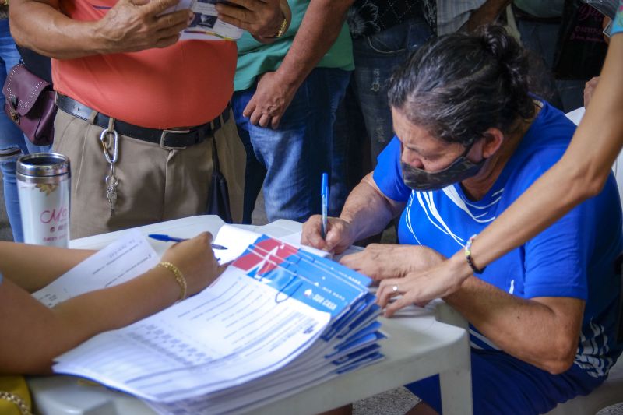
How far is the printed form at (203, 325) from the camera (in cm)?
102.8
